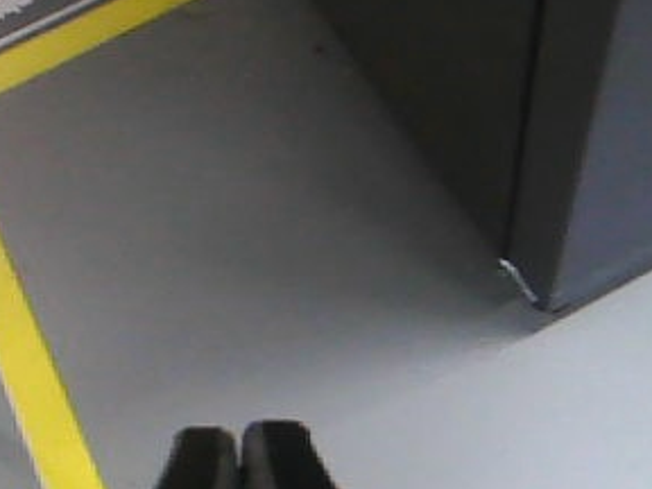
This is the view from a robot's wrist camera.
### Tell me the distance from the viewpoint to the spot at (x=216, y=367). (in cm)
117.9 centimetres.

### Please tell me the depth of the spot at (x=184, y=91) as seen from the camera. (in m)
1.334 metres.

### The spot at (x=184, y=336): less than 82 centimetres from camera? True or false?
False.

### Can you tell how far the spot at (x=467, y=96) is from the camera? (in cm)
101.0 centimetres.

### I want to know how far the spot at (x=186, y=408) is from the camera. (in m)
1.165 metres.

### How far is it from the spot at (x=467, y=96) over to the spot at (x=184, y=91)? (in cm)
44.2 centimetres.

